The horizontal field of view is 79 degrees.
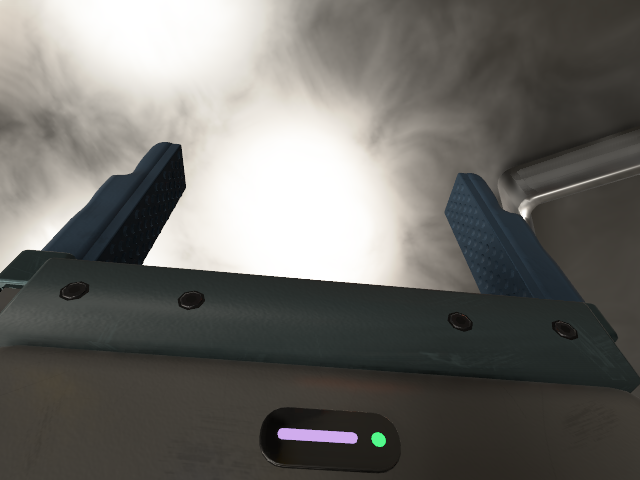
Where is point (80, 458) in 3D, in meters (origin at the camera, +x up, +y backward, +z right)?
(-0.027, -0.048, -0.029)

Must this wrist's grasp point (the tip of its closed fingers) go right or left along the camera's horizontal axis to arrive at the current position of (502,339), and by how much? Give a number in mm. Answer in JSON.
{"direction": "right", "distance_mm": 34}

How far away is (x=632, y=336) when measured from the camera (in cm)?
34.6

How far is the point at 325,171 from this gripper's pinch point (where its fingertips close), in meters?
0.16

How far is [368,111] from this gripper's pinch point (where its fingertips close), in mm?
154

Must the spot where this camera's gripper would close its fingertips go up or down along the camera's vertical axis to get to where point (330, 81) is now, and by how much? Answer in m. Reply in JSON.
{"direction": "up", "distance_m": 0.092}

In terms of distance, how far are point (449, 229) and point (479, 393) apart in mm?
284

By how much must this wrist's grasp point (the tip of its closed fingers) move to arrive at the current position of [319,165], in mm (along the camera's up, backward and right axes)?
(36, -157, 0)

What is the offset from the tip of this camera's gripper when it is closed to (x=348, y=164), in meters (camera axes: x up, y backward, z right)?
(0.036, -0.153, 0.023)

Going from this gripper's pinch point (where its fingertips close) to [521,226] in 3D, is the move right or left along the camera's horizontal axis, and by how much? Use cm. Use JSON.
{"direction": "right", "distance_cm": 6.7}

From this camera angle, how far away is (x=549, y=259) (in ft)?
0.38

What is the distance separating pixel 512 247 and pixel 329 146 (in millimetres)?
212

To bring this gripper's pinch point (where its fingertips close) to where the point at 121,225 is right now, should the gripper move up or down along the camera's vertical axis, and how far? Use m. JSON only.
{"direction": "down", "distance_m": 0.021}

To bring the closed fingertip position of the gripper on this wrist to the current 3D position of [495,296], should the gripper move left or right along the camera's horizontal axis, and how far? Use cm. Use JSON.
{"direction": "right", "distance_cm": 3.6}

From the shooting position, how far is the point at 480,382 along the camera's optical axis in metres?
0.06

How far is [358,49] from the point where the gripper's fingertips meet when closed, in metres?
0.16

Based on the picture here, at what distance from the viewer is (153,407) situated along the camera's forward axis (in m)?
0.05

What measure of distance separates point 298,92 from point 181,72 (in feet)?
0.30

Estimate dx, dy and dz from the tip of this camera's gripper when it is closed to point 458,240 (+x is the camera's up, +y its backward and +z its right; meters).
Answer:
(-0.025, 0.010, 0.054)

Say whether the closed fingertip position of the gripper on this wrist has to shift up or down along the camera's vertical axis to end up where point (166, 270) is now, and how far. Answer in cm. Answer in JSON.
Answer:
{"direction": "down", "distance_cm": 3.1}
